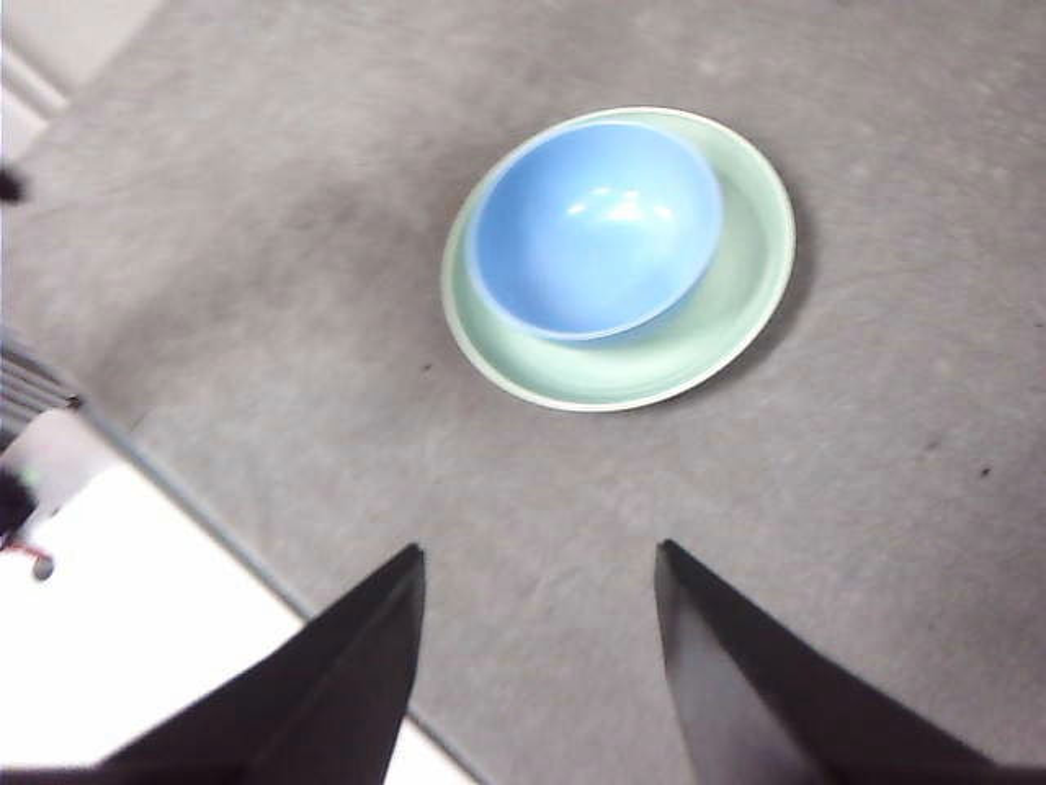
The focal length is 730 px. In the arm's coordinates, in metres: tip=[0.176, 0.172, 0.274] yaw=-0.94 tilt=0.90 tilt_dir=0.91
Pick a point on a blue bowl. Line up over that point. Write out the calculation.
Blue bowl: at (592, 226)
Going straight down, the gripper lands at: (720, 701)
Error right in the picture ≈ -0.044 m
Error up in the picture ≈ 0.264 m
Picture right, in the arm's axes = (cos(yaw), sin(yaw)) = (cos(-0.94), sin(-0.94)) = (0.590, -0.808)
Picture up, in the arm's axes = (-sin(yaw), cos(yaw)) = (0.808, 0.590)
Move = error right * picture right + error up * picture up = -0.044 * (0.590, -0.808) + 0.264 * (0.808, 0.590) = (0.187, 0.191) m
Target = tip + move = (0.176, 0.172) + (0.187, 0.191) = (0.363, 0.363) m
Length of the move = sqrt(0.187^2 + 0.191^2) = 0.267 m
Lined up before moving (within 0.02 m)? 0.267 >= 0.02, so no
